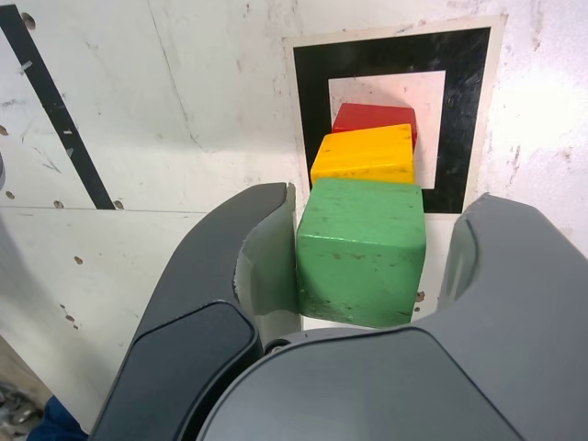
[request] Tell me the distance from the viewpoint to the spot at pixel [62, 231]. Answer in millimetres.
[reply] Approximately 337 millimeters
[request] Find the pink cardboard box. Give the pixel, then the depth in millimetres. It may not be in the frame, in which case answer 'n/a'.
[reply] n/a
